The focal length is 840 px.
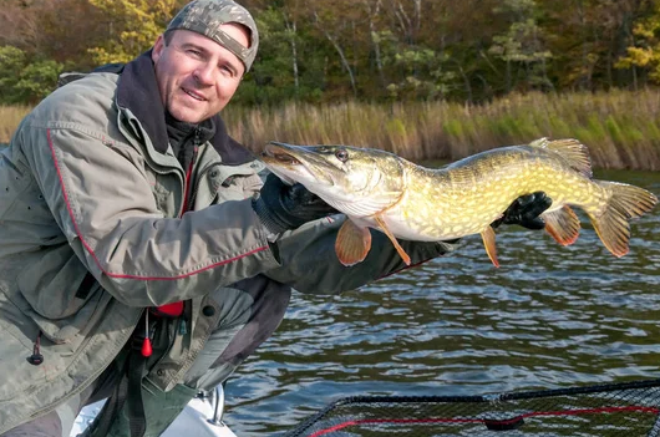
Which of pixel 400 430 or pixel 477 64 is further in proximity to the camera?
pixel 477 64

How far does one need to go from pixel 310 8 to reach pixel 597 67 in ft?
41.7

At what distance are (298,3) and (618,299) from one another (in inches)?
1227

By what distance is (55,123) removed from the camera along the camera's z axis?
2.44 m

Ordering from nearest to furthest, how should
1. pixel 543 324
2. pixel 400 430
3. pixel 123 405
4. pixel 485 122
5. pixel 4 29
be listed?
pixel 123 405 < pixel 400 430 < pixel 543 324 < pixel 485 122 < pixel 4 29

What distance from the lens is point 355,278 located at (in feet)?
10.3

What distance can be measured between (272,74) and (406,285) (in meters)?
29.2

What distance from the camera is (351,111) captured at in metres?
19.8

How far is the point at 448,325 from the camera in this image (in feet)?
21.6

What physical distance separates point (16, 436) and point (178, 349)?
2.03ft

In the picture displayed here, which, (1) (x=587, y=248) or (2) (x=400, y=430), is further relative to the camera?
(1) (x=587, y=248)

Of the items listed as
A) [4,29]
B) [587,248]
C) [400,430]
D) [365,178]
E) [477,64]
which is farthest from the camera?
[4,29]

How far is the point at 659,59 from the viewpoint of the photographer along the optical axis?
24725 mm

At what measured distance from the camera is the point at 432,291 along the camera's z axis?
773 cm

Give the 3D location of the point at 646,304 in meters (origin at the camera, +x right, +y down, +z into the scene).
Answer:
(2.66, 0.72, 7.04)

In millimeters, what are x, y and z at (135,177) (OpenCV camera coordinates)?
(-571, -120, 2470)

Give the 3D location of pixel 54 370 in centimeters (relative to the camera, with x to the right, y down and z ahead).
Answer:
(-84, 46, 258)

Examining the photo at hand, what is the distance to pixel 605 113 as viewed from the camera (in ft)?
52.2

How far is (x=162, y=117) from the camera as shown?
8.92ft

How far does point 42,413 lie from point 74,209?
679 millimetres

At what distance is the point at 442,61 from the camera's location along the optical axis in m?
31.9

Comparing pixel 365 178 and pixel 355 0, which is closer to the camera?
pixel 365 178

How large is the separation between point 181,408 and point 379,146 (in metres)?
14.8
